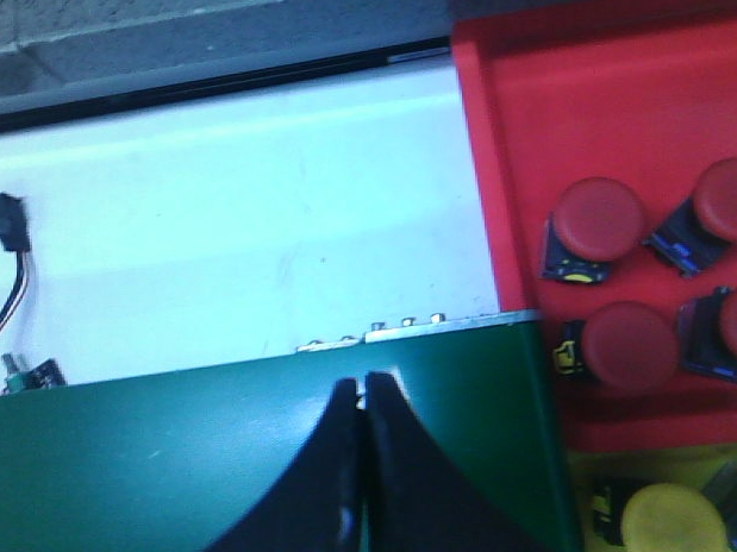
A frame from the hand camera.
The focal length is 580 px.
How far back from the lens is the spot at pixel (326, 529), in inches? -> Somewhere near 2.6 in.
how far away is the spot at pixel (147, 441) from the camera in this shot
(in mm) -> Somewhere near 269 mm.
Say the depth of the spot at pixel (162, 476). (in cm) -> About 26.5 cm.
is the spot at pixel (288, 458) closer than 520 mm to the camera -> yes
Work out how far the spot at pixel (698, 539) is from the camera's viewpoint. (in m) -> Around 0.229 m.
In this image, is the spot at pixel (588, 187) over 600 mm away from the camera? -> no
